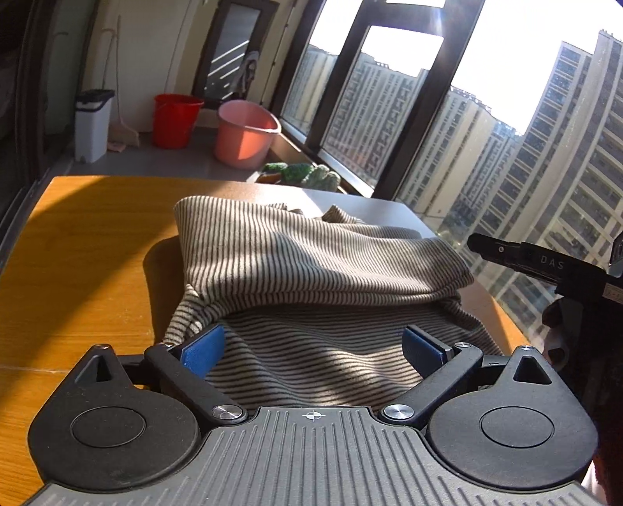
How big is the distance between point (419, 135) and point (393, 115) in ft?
0.738

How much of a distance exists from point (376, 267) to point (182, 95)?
2083 millimetres

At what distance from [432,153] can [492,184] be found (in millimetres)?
308

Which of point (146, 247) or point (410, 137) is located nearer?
point (146, 247)

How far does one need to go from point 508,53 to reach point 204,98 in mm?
1993

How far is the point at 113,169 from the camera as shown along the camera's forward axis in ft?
4.169

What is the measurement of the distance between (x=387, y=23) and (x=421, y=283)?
5.120 feet

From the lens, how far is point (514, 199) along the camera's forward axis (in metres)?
0.833

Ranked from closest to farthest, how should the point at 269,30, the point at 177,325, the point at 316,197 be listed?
1. the point at 177,325
2. the point at 316,197
3. the point at 269,30

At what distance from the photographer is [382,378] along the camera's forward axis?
0.186 m

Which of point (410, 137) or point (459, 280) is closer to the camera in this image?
point (459, 280)

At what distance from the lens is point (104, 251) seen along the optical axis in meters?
0.211

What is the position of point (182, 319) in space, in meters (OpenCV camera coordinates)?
(-0.079, 0.038, 0.161)

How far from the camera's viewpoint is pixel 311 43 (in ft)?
5.744

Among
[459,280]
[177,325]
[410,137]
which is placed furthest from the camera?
[410,137]

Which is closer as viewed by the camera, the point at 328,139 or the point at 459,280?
the point at 459,280

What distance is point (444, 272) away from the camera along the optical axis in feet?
0.923

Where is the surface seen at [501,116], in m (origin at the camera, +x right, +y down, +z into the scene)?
(0.704, -0.522, 0.820)

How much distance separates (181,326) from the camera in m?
0.159

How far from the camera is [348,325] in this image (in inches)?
8.93

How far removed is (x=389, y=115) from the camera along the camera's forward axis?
126.5 cm

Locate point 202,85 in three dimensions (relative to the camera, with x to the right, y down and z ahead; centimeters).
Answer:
(-81.8, -127.5, 178.8)

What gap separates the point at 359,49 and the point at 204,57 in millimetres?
1120
